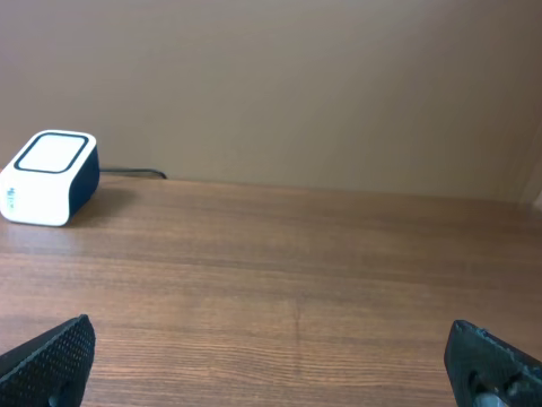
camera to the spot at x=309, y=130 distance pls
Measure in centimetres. about 60.1 cm
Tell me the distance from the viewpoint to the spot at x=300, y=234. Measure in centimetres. about 50.6 cm
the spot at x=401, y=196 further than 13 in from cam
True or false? true
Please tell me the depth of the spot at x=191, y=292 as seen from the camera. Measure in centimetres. about 37.8 cm
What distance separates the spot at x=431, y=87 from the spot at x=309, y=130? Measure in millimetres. about 203 mm
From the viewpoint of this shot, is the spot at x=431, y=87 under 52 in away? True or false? true
